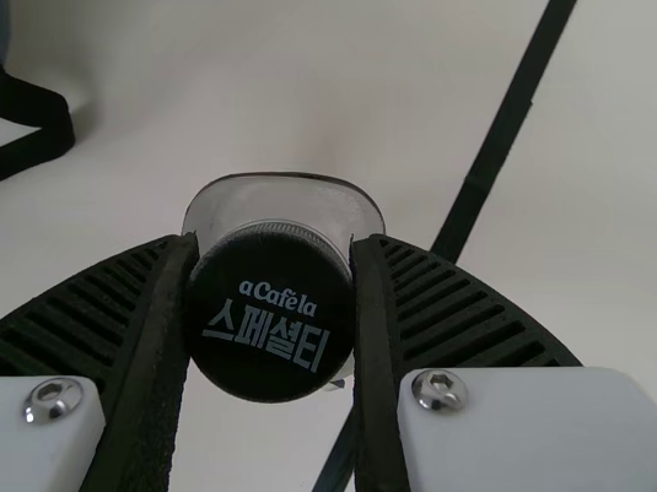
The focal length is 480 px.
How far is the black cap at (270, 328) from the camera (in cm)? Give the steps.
Physical span ≈ 3.7 cm
Edges: (270, 222), (270, 401)
Apparent span = 401 - 222 = 179 px
Depth = focal length * physical span / apparent span = 480 * 3.7 / 179 = 9.9 cm
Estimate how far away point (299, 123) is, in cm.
34.0
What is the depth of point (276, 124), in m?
0.341
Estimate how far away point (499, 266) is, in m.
0.318
